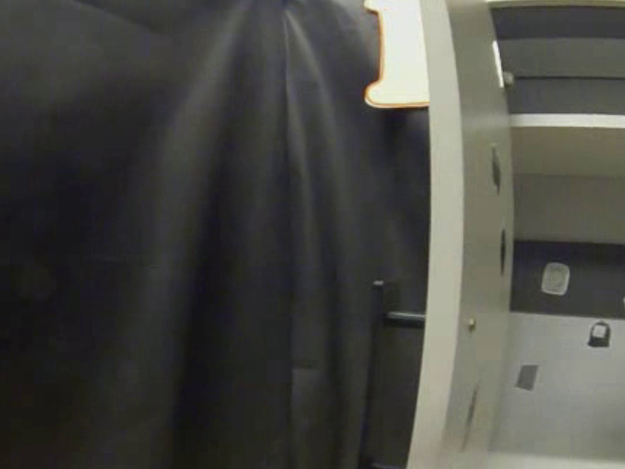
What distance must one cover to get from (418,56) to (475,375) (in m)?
0.662

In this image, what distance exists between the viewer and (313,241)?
831mm

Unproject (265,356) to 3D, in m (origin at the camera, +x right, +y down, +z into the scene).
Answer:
(-0.077, 0.231, 0.754)

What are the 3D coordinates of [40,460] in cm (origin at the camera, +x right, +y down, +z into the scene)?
(-28.9, 26.9, 37.9)

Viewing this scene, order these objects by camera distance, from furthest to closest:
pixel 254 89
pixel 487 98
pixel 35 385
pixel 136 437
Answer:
pixel 254 89, pixel 136 437, pixel 35 385, pixel 487 98

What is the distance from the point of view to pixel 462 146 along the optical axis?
0.200 m

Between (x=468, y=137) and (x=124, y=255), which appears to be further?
(x=124, y=255)

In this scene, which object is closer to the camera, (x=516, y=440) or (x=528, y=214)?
(x=516, y=440)

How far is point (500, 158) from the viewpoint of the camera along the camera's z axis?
31.9 cm

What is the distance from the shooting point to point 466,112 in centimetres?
21.6

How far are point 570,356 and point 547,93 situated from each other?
447mm

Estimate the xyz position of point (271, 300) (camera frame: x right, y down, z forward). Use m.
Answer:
(-0.069, 0.127, 0.778)

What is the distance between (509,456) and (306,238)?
0.528 meters

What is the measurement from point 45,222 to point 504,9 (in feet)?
1.798

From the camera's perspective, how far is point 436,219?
20.2 centimetres

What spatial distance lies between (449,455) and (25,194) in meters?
0.444

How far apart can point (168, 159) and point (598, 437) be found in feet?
2.509

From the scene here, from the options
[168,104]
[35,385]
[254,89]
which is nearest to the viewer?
[35,385]

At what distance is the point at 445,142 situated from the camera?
0.665 ft

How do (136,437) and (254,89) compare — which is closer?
(136,437)

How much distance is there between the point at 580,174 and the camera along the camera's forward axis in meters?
0.592

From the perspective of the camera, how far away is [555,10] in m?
0.402

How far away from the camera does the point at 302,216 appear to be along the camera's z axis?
83.5cm
